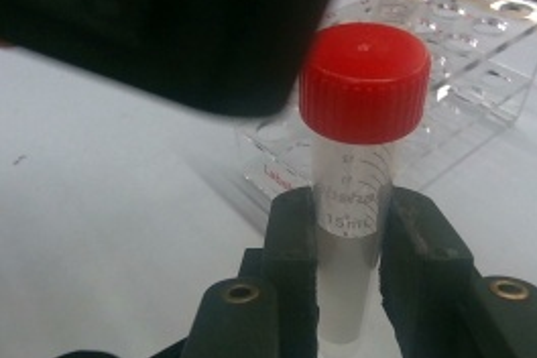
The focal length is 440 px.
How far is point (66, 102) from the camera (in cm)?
30.1
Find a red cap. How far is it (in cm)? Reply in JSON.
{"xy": [363, 78], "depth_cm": 6.2}
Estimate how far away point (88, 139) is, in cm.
27.5
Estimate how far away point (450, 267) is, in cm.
7.7
